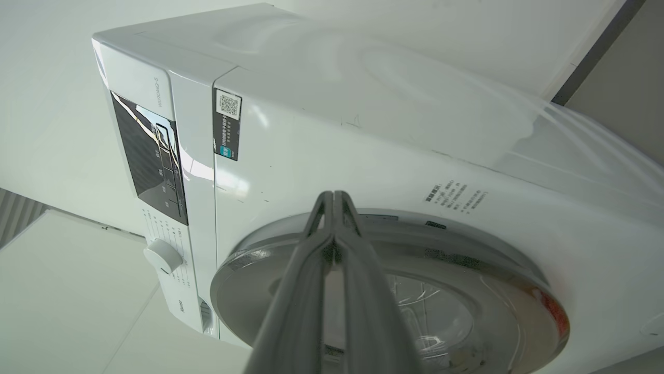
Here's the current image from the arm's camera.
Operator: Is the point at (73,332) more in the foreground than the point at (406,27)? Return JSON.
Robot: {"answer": false}
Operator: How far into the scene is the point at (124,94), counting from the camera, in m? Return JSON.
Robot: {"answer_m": 0.246}
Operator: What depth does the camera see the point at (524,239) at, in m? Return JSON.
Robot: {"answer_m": 0.263}
